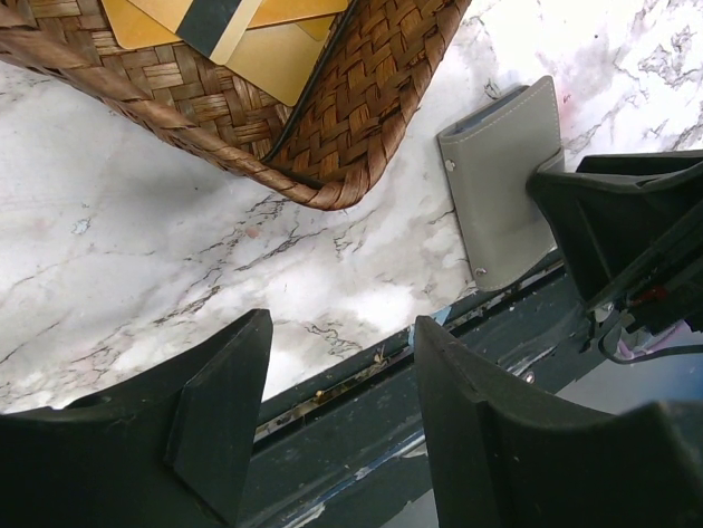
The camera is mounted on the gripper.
viewer distance to the brown woven three-compartment tray at (376, 98):
136 millimetres
farther one between the spot at (289, 181) and the spot at (147, 168):
the spot at (147, 168)
the spot at (214, 27) vs the spot at (607, 126) closest:
the spot at (214, 27)
the spot at (67, 316) observed depth:
167 millimetres
sensor-to-spot at (266, 213) distance:
196 millimetres
line length the spot at (67, 316) to the brown woven three-compartment tray at (376, 98):
140 millimetres
estimated depth of the spot at (684, 234):
158 millimetres
